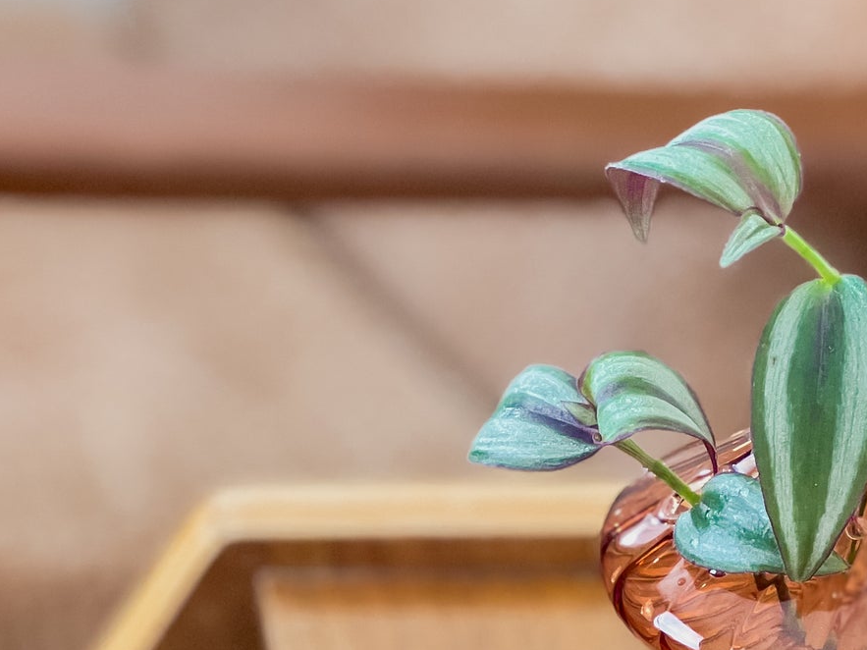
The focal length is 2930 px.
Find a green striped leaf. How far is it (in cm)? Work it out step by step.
Pixel: (819, 413)
Endpoints: (799, 577), (839, 280)
Apparent span = sqrt((839 - 799)^2 + (577 - 280)^2) = 300 px
Actual span ≈ 5.0 cm
Distance from the camera = focal length * actual span / apparent span = 2930 * 5.0 / 300 = 48.8 cm
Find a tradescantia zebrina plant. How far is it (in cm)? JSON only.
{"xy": [844, 435], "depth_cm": 48.5}
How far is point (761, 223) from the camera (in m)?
0.520
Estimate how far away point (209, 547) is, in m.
0.745
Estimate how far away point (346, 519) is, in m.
0.756
